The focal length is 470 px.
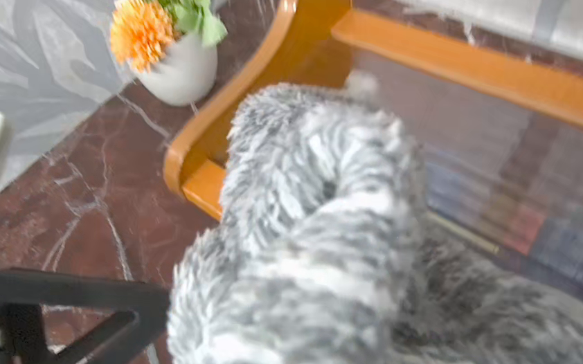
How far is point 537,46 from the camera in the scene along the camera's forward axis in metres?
0.458

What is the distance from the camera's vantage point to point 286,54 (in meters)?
0.252

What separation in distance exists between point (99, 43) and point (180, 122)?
0.177m

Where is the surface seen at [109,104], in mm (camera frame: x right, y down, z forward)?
(-210, -83, 522)

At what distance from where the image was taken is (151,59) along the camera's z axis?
16.32 inches

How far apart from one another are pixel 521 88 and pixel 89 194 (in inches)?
15.18

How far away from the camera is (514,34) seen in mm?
473

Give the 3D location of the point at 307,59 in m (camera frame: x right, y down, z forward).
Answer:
(0.008, -0.066, 0.268)

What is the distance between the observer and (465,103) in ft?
0.760

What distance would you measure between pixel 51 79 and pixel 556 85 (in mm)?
524

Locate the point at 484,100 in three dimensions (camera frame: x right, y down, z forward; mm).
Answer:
(92, -37, 230)

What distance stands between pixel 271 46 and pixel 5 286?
6.29 inches

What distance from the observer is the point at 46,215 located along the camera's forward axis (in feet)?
1.461

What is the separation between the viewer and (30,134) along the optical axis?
549 mm

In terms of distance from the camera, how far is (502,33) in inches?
18.78

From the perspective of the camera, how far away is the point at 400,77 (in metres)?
0.249
